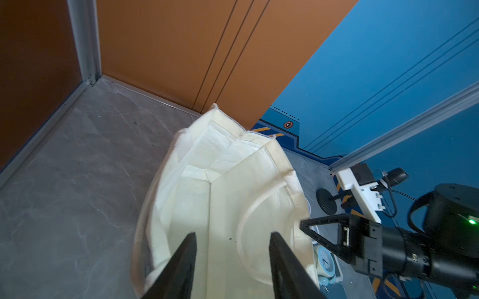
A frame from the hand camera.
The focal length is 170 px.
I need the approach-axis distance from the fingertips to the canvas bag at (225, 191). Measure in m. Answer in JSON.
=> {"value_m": 0.289}
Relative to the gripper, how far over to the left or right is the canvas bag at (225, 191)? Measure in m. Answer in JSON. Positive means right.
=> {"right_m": -0.026}
